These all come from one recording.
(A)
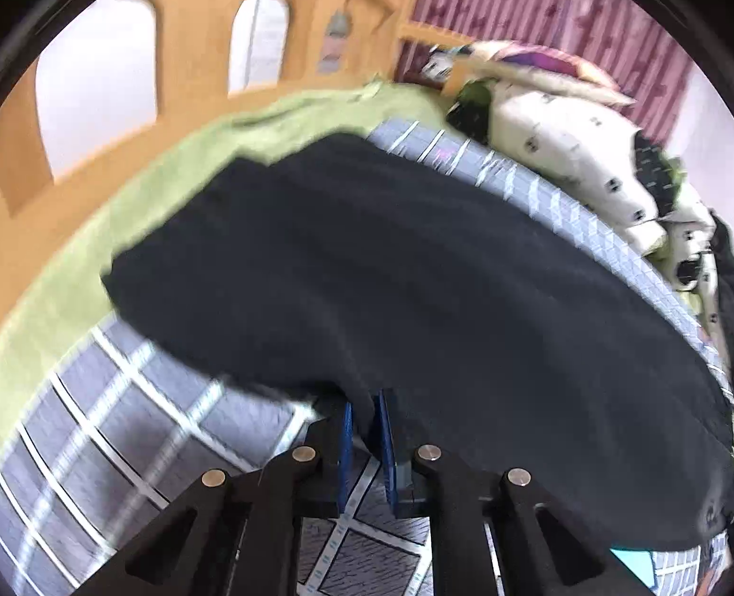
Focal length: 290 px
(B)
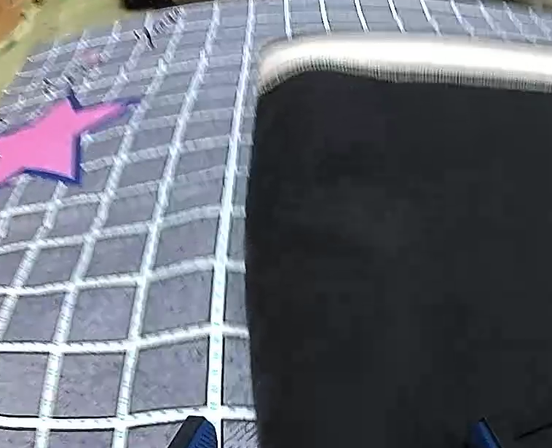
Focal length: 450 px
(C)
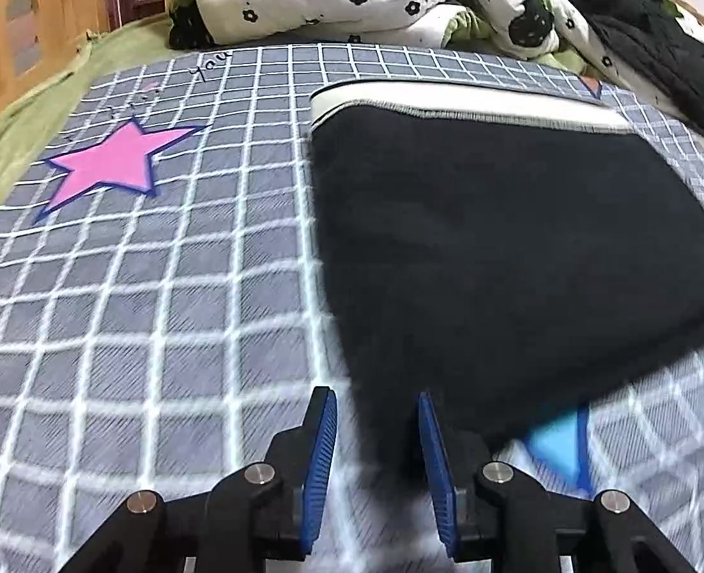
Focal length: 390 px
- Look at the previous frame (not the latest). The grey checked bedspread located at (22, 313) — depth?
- 21.2 cm
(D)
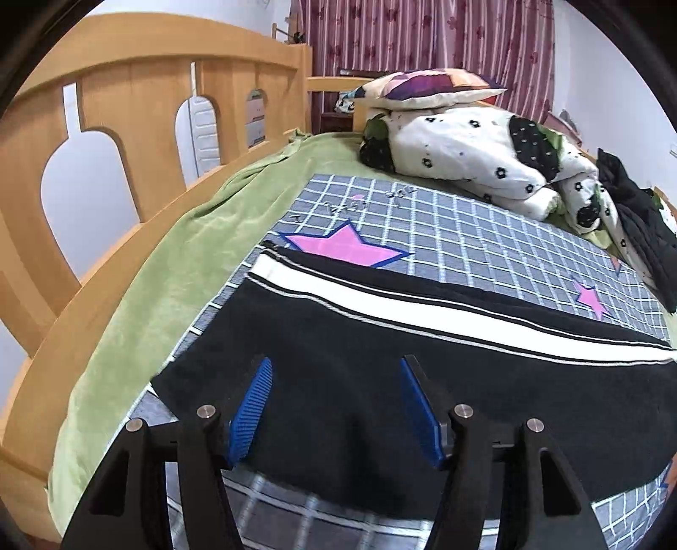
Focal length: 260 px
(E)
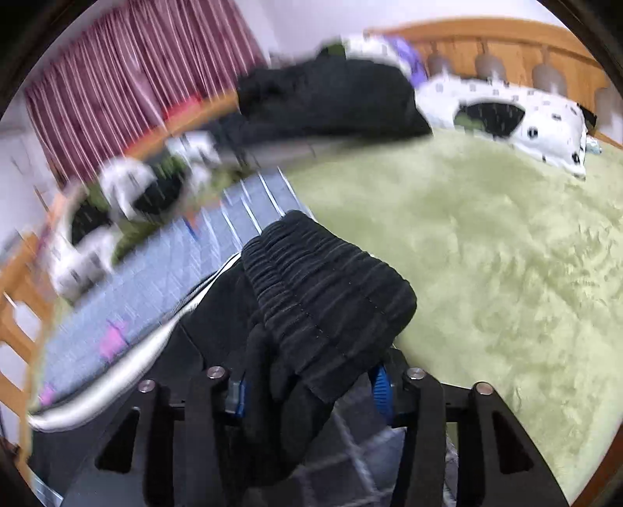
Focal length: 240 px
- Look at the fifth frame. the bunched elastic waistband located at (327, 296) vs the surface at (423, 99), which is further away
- The surface at (423, 99)
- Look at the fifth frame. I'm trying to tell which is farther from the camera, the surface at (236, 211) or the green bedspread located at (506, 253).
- The surface at (236, 211)
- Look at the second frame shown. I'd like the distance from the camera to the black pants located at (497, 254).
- 16.1 cm
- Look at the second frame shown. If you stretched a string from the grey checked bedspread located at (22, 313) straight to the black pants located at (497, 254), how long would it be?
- 23.2 cm
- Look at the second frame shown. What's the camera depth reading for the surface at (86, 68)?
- 45.8 cm
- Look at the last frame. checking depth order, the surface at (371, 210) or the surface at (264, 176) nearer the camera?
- The surface at (371, 210)
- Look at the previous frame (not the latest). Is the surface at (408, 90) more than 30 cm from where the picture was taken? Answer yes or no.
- Yes
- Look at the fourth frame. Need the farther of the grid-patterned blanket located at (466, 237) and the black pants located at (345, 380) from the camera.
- The grid-patterned blanket
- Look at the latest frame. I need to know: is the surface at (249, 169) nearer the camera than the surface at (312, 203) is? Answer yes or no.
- No
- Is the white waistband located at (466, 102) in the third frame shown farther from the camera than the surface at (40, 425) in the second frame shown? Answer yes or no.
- Yes
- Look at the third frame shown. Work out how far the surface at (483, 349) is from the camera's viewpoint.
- 15.5 cm
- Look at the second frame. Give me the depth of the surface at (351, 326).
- 14.7 cm
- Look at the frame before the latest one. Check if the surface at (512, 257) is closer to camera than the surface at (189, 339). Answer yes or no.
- No
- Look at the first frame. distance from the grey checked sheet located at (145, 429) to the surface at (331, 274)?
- 13.1 cm
